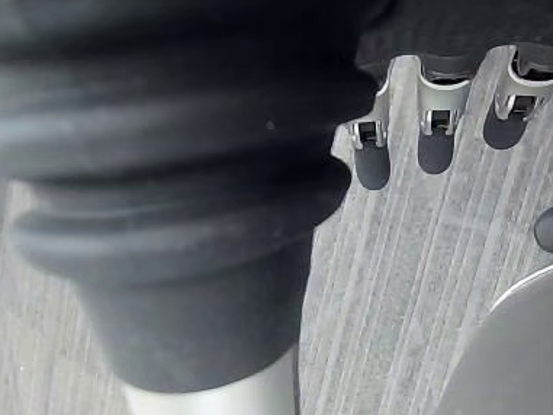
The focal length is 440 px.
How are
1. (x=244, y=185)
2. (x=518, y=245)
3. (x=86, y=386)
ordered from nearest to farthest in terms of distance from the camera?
(x=244, y=185) < (x=518, y=245) < (x=86, y=386)

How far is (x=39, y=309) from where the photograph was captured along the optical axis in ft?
3.96

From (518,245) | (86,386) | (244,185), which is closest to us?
(244,185)

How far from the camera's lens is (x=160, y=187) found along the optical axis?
2.46 inches

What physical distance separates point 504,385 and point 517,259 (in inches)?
20.64

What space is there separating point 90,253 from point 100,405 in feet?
3.83

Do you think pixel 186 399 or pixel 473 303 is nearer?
pixel 186 399

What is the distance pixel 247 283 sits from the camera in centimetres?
6.6

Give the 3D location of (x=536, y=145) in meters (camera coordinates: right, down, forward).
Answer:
(0.318, -0.076, 0.517)

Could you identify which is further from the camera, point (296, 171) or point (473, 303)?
point (473, 303)

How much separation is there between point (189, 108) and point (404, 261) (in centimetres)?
59.8

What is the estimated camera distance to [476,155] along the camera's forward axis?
1.826 ft

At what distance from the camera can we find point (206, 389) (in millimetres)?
71

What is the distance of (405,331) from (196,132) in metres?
0.62

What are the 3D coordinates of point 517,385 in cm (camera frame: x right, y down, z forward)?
(4.4, 3.3, 7.5)

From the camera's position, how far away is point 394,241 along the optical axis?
2.047ft

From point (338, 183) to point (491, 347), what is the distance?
0.05m

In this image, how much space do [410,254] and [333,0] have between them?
0.59 m

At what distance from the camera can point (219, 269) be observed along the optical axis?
64mm

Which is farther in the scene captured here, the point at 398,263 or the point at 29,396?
the point at 29,396

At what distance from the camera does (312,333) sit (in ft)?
2.33

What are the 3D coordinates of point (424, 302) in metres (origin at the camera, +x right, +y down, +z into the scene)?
(0.210, 0.135, 0.599)

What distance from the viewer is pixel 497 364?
0.08m
